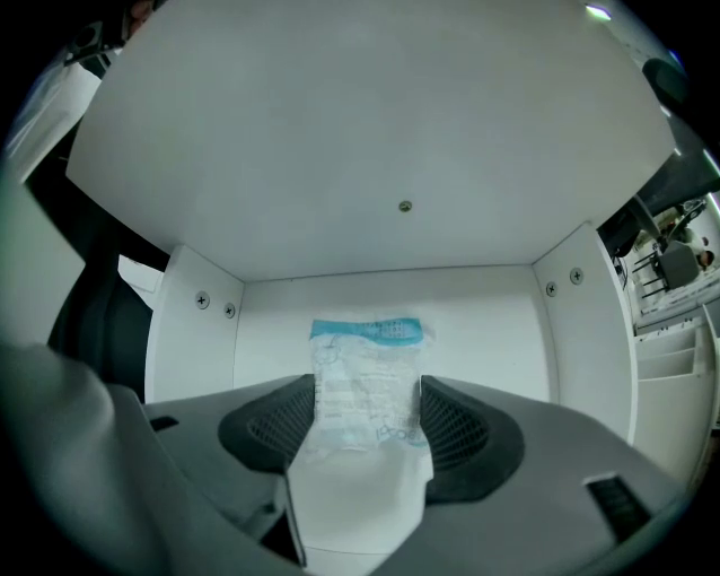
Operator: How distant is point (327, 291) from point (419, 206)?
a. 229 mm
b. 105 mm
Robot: b
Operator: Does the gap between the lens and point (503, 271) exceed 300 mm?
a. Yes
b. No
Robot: b
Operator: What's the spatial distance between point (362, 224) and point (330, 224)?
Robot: 19 mm
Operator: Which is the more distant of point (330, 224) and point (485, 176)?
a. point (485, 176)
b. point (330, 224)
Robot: b
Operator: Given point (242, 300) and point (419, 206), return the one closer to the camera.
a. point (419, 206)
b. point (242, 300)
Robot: a
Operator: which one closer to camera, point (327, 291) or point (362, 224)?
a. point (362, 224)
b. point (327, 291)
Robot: a
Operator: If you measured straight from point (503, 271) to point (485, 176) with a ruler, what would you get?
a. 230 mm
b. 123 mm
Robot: b
